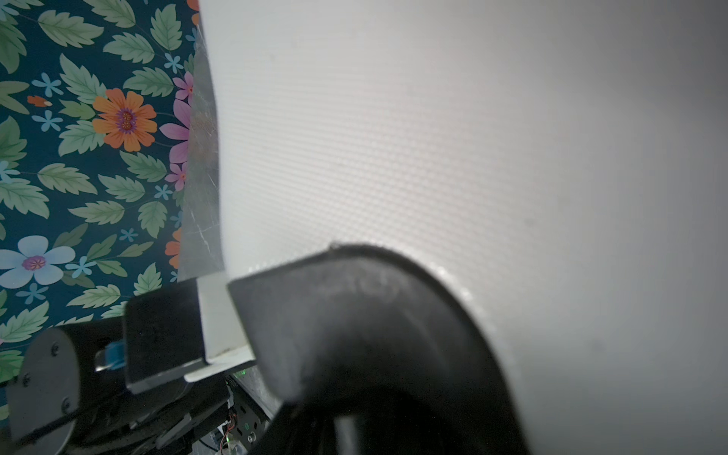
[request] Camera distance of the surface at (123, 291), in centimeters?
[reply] around 54.6cm
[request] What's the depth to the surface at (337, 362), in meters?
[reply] around 0.065m
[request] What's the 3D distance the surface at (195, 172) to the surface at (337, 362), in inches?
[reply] around 22.0in
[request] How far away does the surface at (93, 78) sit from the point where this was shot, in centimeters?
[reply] around 43.4cm
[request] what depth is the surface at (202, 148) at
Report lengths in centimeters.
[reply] around 47.0cm
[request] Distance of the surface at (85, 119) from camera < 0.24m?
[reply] no
